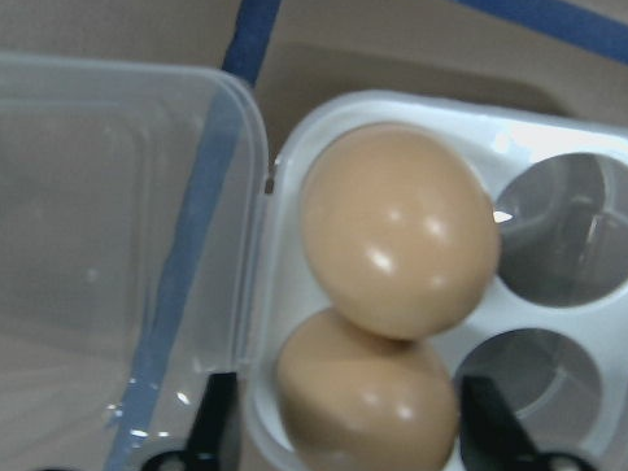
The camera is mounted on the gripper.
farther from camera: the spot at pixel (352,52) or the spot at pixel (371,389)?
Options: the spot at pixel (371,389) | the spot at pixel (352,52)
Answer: the spot at pixel (352,52)
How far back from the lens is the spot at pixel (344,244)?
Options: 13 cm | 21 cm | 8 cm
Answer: 13 cm
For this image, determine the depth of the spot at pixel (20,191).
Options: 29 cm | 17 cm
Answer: 17 cm
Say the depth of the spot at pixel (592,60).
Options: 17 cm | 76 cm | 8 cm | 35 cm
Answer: 17 cm
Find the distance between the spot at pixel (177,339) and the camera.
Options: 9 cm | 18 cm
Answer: 18 cm
